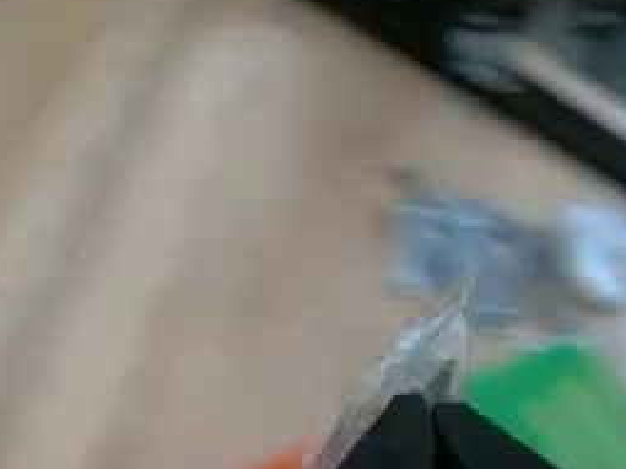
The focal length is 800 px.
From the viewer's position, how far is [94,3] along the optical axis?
50.7 cm

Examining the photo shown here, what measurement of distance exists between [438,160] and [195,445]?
1.067 feet

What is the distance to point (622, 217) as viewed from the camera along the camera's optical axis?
0.683 metres

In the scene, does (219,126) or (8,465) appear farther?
(219,126)

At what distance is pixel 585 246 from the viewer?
59.2 centimetres

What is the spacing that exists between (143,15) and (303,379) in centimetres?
27.1

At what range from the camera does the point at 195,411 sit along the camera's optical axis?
1.143ft

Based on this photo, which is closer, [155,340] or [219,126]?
[155,340]

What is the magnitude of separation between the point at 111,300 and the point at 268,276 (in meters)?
0.094

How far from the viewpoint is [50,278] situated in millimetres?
357

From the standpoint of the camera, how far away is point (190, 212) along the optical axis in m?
0.429

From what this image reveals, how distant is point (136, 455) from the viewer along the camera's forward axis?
1.051ft

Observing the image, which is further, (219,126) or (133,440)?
(219,126)

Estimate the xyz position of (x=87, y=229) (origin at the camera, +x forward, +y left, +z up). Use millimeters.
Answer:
(386, 107, 2)

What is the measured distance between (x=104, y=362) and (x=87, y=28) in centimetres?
23.3

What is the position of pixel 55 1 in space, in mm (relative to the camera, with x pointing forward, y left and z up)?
(491, 153, 138)

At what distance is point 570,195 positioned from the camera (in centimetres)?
66.2

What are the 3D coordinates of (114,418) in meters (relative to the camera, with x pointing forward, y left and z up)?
(0.326, 0.082, -0.076)

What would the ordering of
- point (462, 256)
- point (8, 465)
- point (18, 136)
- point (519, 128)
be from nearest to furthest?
1. point (8, 465)
2. point (18, 136)
3. point (462, 256)
4. point (519, 128)

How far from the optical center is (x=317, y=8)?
0.649 m

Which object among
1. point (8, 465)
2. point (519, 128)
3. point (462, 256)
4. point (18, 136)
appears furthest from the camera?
point (519, 128)

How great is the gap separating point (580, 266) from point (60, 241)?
0.372m

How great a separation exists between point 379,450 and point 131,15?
47.8 cm
